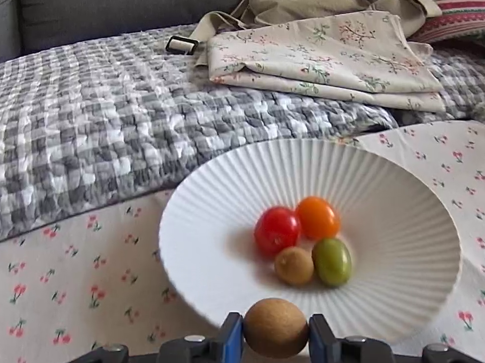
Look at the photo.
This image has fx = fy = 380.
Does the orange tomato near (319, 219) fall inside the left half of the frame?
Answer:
No
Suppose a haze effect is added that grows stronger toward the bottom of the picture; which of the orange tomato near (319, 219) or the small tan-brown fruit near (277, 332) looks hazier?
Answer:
The small tan-brown fruit
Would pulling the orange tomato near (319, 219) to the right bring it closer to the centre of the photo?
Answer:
No
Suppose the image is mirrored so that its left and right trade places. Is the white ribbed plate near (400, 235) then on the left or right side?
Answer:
Left
